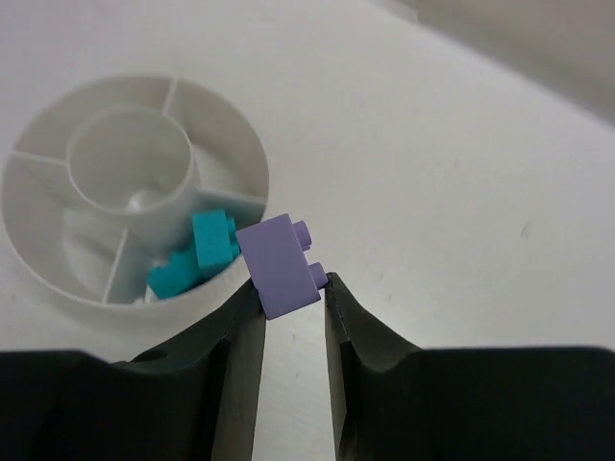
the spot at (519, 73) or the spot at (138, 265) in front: the spot at (138, 265)
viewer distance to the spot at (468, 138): 38 cm
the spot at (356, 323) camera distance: 9 cm
